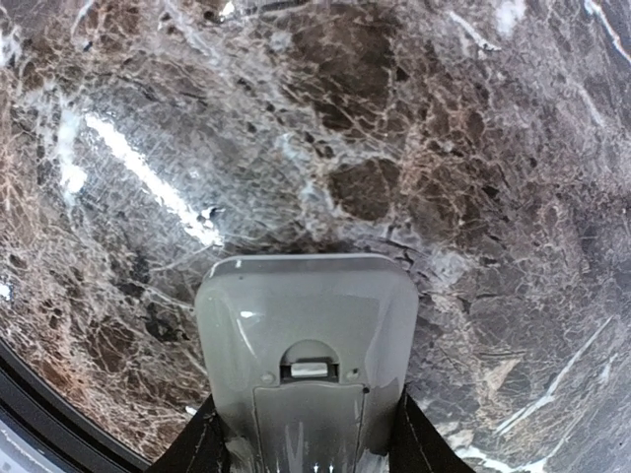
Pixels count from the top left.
Work out how far the surface at 85,238 is from the camera's viewpoint.
A) 0.125 m
B) 0.079 m
Answer: B
In this picture, how far from the camera is the surface at 353,320?
A) 0.068 m
B) 0.033 m
C) 0.016 m
D) 0.008 m
Answer: A
From the camera, how far is the surface at 263,378?
A) 0.070 m
B) 0.043 m
Answer: A
Please report the distance between the lens and the surface at 406,54.
A) 0.071 m
B) 0.047 m
Answer: A
Of the surface at 357,323 and the surface at 74,390, which has the smaller depth?
A) the surface at 74,390
B) the surface at 357,323
Answer: B
